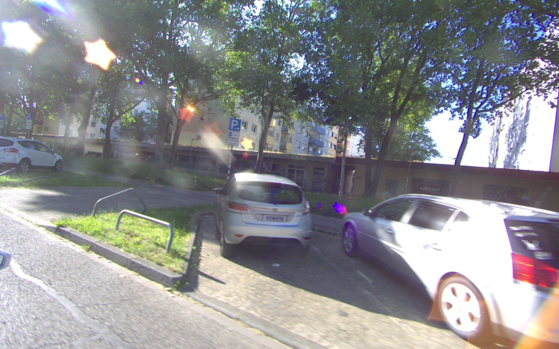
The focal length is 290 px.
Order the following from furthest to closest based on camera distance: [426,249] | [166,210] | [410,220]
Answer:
1. [166,210]
2. [410,220]
3. [426,249]

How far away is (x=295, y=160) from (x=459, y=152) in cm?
1808

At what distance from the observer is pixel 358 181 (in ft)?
95.8

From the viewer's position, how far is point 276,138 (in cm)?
5080

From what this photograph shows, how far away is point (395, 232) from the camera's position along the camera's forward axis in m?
4.44

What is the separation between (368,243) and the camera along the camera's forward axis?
205 inches

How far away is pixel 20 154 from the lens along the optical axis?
13.2 meters

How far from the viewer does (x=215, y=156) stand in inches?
1525

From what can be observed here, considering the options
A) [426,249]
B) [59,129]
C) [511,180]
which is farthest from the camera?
[59,129]

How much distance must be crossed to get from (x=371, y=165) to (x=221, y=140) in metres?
22.4

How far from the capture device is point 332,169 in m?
31.5

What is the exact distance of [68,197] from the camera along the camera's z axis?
892 centimetres

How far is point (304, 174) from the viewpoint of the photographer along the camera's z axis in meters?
32.1

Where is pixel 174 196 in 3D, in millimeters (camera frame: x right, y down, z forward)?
(-4319, 548, 11687)

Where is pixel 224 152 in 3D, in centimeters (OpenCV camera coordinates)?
(-698, -356, 3545)

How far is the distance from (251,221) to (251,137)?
40.2 m

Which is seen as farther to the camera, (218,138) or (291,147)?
(291,147)

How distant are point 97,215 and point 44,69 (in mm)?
15389

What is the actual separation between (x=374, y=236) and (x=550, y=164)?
28259mm

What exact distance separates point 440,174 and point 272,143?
2686 centimetres

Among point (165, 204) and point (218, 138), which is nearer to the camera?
point (165, 204)

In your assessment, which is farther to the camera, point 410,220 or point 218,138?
point 218,138

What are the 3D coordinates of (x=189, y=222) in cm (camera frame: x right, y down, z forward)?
(-225, 96, 710)
